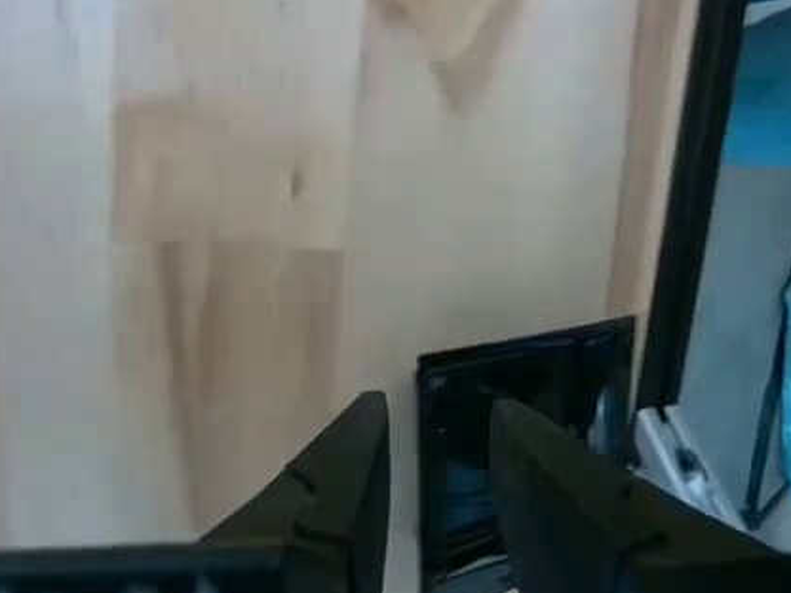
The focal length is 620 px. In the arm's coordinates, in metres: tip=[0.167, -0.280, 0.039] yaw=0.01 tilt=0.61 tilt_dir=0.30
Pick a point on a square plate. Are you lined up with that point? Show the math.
Square plate: pixel (459, 445)
Going straight down, the gripper lands at: (365, 383)
Gap right in the picture ≈ 0.021 m
Gap up in the picture ≈ -0.017 m
Picture right, in the arm's axes = (cos(yaw), sin(yaw)) = (cos(0.01), sin(0.01)) = (1.000, 0.010)
Picture up, in the arm's axes = (-sin(yaw), cos(yaw)) = (-0.010, 1.000)
Move = gap right * picture right + gap up * picture up = 0.021 * (1.000, 0.010) + (-0.017) * (-0.010, 1.000) = (0.021, -0.017) m
Target = tip + move = (0.167, -0.280) + (0.021, -0.017) = (0.188, -0.297) m
Length of the move = sqrt(0.021^2 + (-0.017)^2) = 0.027 m
Lined up (within 0.02 m)? 0.027 >= 0.02, so no
